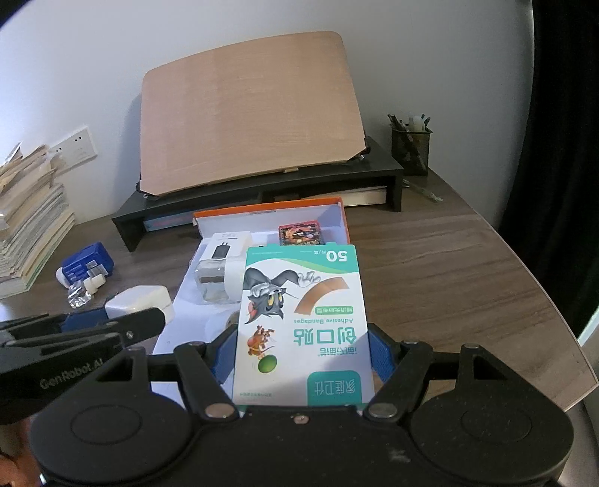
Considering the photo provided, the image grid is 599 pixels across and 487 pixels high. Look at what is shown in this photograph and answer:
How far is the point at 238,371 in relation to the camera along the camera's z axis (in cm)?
11.8

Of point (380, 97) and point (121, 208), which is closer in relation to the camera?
point (121, 208)

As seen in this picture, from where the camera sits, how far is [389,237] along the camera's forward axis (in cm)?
38.4

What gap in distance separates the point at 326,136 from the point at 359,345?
0.37 m

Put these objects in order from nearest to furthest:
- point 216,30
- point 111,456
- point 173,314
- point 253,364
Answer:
point 111,456 → point 253,364 → point 173,314 → point 216,30

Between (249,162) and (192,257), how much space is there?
0.555 feet

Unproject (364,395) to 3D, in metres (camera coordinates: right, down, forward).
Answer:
(0.028, 0.058, 0.111)

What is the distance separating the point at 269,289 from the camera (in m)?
0.14

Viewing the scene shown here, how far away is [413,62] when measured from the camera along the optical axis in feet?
1.47

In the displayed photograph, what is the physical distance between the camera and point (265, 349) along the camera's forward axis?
124 mm

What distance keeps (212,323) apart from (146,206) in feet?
0.81

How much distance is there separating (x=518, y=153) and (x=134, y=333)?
908mm

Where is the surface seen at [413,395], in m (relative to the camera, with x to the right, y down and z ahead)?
(0.028, 0.033, 0.061)

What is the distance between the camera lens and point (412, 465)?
3.9cm

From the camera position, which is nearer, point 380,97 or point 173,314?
point 173,314

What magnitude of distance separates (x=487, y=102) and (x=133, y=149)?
0.86 metres

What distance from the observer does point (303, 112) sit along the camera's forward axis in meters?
0.41

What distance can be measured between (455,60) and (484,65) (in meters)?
0.09

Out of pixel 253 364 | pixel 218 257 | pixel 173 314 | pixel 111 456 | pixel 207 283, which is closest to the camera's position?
pixel 111 456

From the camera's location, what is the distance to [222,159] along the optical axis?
16.23 inches

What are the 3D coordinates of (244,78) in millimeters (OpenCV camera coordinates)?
(-97, -315, 398)

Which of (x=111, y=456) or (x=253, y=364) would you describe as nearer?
(x=111, y=456)

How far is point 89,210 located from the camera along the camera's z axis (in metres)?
0.61
